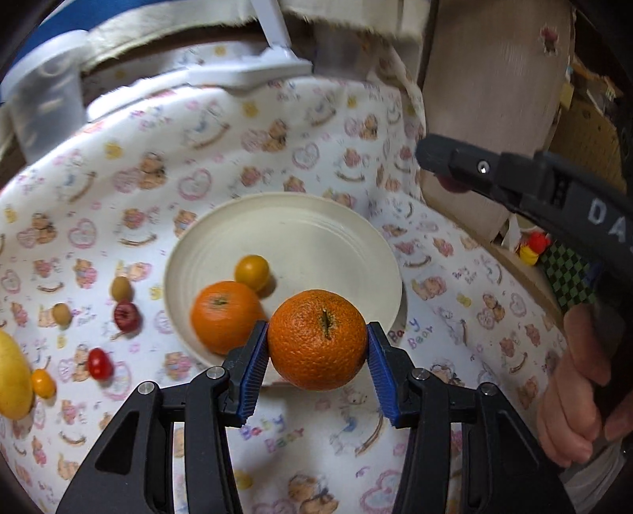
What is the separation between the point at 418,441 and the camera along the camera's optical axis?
46 millimetres

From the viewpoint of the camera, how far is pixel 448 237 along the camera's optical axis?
0.296 metres

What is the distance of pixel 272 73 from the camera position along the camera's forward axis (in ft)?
0.581

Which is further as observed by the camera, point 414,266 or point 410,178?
point 410,178

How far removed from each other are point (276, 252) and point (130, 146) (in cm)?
17.1

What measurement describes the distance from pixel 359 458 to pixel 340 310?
0.362 ft

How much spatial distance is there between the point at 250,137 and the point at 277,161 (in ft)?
0.154

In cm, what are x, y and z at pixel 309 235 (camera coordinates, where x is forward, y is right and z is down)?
(24.3, -0.6, -2.9)

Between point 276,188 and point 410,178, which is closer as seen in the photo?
point 276,188

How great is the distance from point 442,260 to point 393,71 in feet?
0.941

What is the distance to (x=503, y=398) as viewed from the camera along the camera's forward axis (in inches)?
2.04

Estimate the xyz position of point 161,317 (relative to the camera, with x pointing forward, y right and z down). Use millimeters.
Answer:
(174, -131, 46)

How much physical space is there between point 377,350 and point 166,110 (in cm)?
23.0

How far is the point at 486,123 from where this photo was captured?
0.734 feet

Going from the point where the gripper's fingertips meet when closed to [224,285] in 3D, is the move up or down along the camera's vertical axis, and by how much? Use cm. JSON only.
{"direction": "up", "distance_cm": 2.0}

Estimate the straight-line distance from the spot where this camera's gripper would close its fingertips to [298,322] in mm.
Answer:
34

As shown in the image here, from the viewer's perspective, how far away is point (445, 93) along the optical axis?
0.825 feet

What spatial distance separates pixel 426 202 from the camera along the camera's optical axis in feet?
1.223

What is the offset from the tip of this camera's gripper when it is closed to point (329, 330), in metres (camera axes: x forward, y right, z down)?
(-0.033, 0.006, -0.007)

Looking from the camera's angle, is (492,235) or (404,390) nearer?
(404,390)

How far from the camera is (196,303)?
0.143 metres

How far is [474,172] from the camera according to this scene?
3.05 inches

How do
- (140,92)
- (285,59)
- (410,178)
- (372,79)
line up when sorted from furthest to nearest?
(410,178) → (372,79) → (285,59) → (140,92)

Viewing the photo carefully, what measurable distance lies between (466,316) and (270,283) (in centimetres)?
20.0

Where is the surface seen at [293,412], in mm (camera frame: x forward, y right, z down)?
(141, -14, 100)

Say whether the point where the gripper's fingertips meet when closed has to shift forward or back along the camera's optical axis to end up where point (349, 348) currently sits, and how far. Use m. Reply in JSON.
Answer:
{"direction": "back", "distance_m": 0.035}

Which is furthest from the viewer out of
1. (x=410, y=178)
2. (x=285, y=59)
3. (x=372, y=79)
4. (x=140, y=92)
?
(x=410, y=178)
